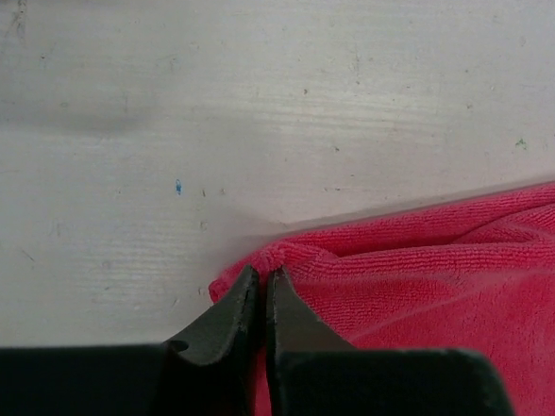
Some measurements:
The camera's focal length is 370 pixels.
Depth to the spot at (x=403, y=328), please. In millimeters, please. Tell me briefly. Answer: Roughly 169mm from the viewpoint.
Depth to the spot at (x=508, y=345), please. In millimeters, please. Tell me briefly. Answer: Roughly 177mm from the viewpoint.
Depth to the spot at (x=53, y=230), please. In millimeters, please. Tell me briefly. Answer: Roughly 153mm from the viewpoint.
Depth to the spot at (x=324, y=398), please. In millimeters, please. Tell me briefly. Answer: Roughly 31mm from the viewpoint.
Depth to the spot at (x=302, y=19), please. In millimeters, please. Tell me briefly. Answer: Roughly 150mm from the viewpoint.
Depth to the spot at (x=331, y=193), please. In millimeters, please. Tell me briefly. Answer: Roughly 164mm from the viewpoint.
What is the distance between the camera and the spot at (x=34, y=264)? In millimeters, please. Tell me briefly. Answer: 155mm.
